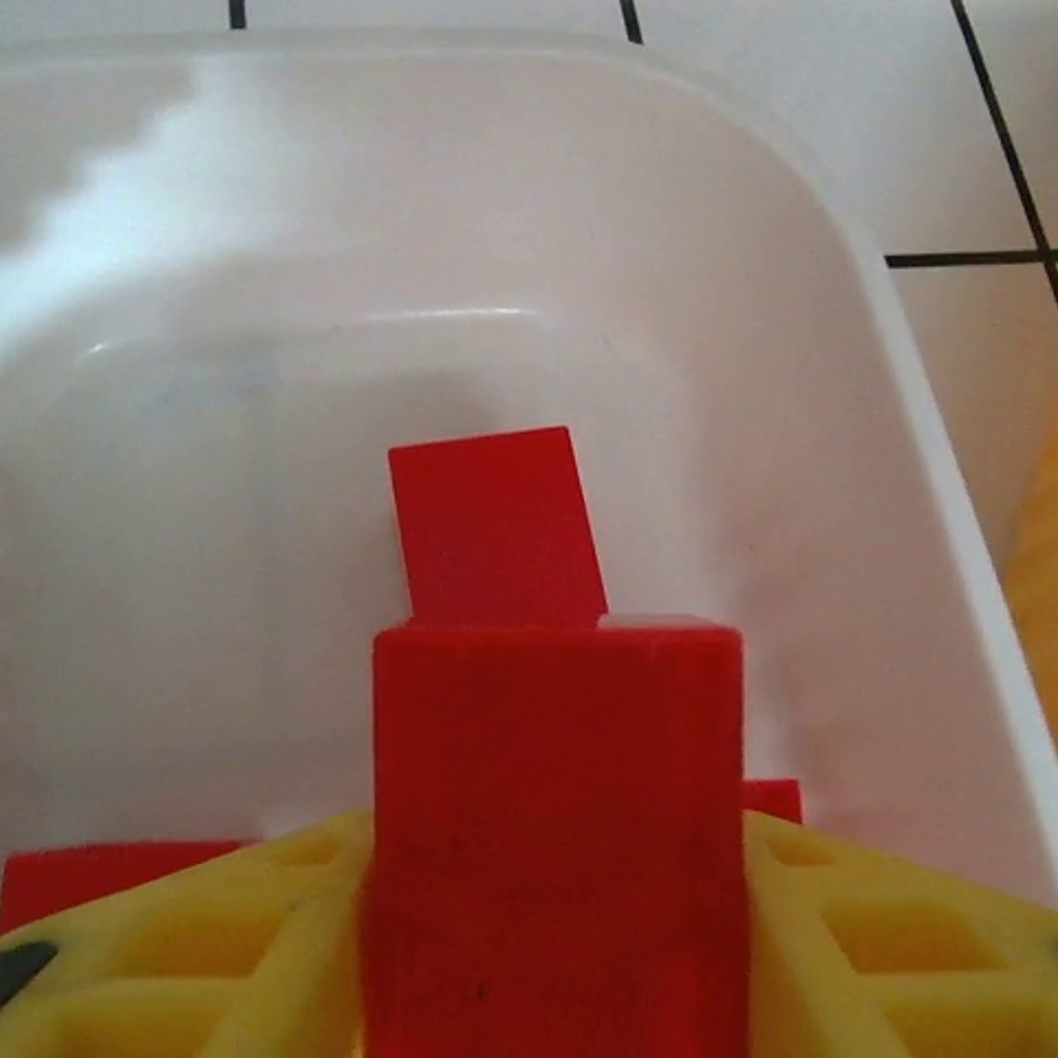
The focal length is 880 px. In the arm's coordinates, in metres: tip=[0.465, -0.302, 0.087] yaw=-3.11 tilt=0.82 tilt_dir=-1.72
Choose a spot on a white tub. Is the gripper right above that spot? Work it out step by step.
White tub: at (157, 285)
Spot straight below the gripper: (551, 851)
Error right in the picture ≈ -0.065 m
Error up in the picture ≈ 0.099 m
Picture right, in the arm's axes = (cos(yaw), sin(yaw)) = (cos(-3.11), sin(-3.11)) = (-1.000, -0.032)
Picture up, in the arm's axes = (-sin(yaw), cos(yaw)) = (0.032, -1.000)
Move = error right × picture right + error up × picture up = -0.065 × (-1.000, -0.032) + 0.099 × (0.032, -1.000) = (0.068, -0.097) m
Goal = tip + move = (0.465, -0.302) + (0.068, -0.097) = (0.533, -0.399) m
Length of the move = √(0.068² + (-0.097)²) = 0.118 m
Lined up (within 0.02 m)? 0.118 ≥ 0.02, so no
